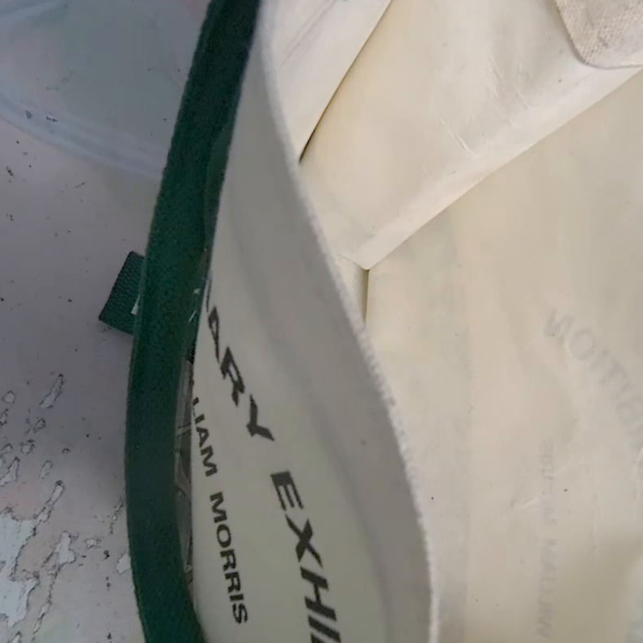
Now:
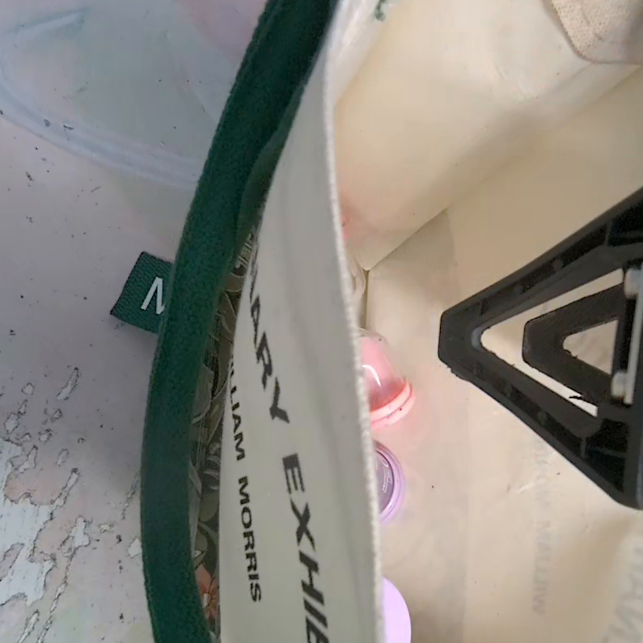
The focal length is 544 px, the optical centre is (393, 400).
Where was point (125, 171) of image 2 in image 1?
[113, 165]
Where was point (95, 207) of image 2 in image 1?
[80, 204]
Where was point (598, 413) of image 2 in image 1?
moved
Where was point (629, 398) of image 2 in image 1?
moved
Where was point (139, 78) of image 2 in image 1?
[127, 67]
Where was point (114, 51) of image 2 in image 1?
[100, 38]
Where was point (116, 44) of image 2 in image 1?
[103, 31]
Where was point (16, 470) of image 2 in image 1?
out of view
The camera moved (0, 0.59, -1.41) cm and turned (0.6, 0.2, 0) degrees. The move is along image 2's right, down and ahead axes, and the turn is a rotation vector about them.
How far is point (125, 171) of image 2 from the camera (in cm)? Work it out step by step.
Match in image 1: (113, 165)
Lens distortion: small, but non-square pixels can throw off triangulation
Depth by eye ≈ 28.7 cm
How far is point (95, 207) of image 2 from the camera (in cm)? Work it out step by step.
Match in image 1: (80, 204)
Lens distortion: small, but non-square pixels can throw off triangulation
Depth by eye ≈ 27.6 cm
